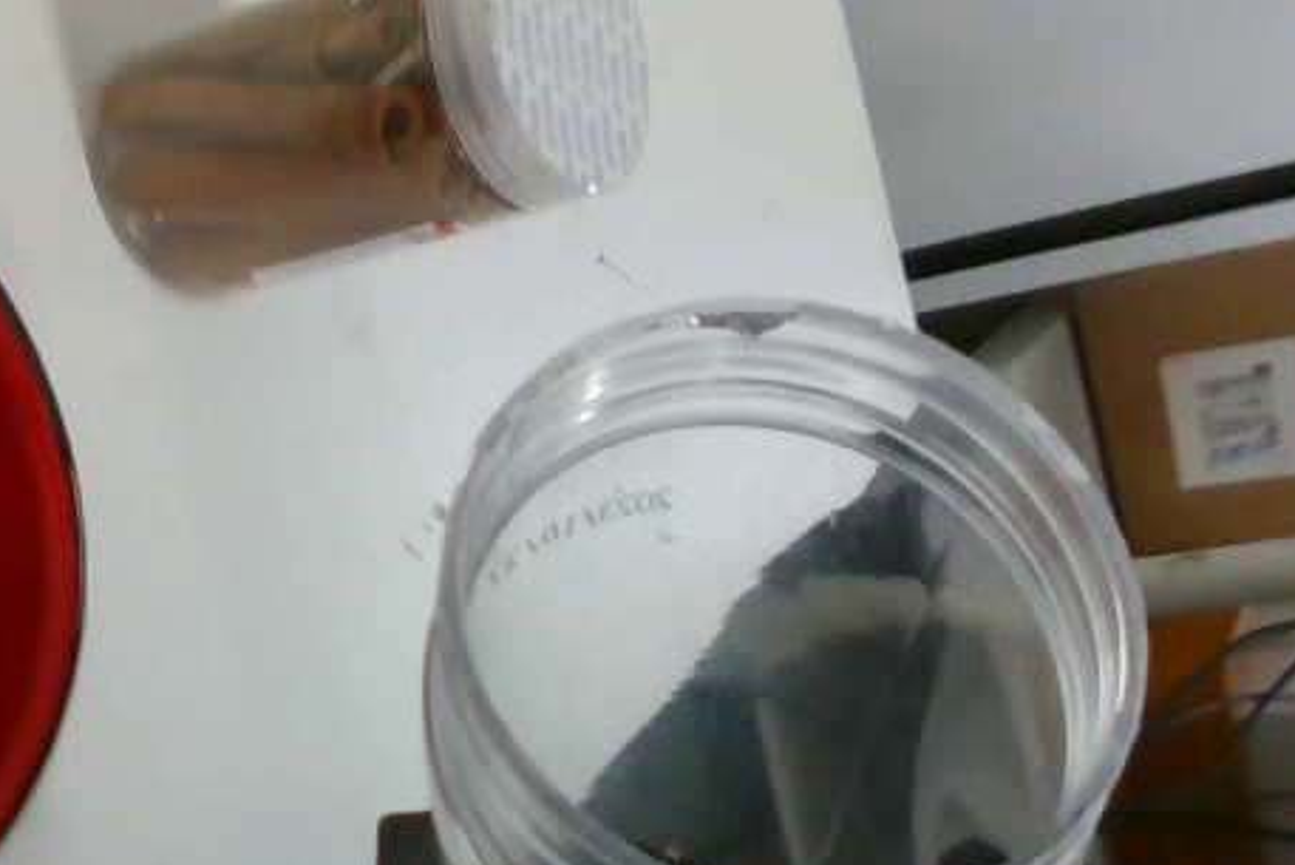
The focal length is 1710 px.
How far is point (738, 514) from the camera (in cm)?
19.5
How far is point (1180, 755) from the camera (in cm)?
124.9
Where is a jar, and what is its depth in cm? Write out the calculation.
Position in the image: (318, 123)
Endpoints: (98, 184), (644, 45)
Apparent size = √((644 − 98)² + (184 − 45)²) = 563 px
Actual size ≈ 13.2 cm
Depth = focal length × actual size / apparent size = 1710 × 13.2 / 563 = 40.1 cm
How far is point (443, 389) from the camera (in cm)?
52.0
